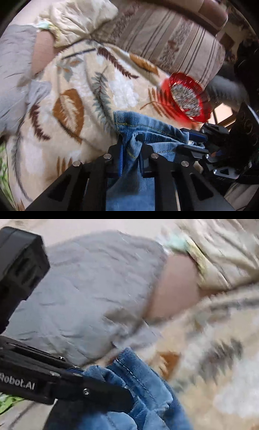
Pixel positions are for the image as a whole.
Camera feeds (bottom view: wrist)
**Question:** Work out how far point (17,424) is from the camera's viewpoint.
**Answer:** ~39.9 centimetres

**Question:** What depth does the camera see point (92,270) at?
**Answer:** ~54.0 centimetres

**Question:** What distance is point (79,338) from the camera at?
**Answer:** ~47.2 centimetres

**Question:** Point (242,254) is how far from the camera?
**Answer:** ~52.3 centimetres

**Question:** Tell me if point (253,254) is nearer to the camera than 34 centimetres. Return a boolean.
**Answer:** false

**Question:** What depth would a depth sensor at the camera report for point (151,386)?
**Answer:** ~17.4 centimetres

**Question:** Give me the range from the camera to point (114,327).
**Answer:** ~48.9 centimetres

**Question:** What's the straight distance from point (151,386) over to point (17,424)?
**Answer:** ~37.1 centimetres

